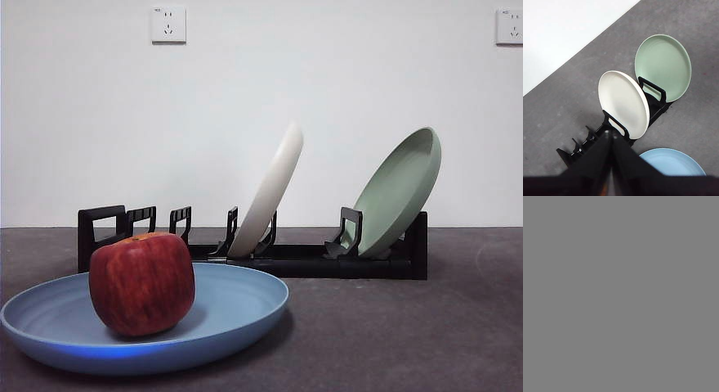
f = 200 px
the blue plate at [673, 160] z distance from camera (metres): 0.525
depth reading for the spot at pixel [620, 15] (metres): 1.001
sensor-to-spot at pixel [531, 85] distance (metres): 0.844
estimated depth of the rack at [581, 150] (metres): 0.586
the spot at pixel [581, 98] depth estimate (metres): 0.746
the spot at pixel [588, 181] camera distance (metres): 0.066
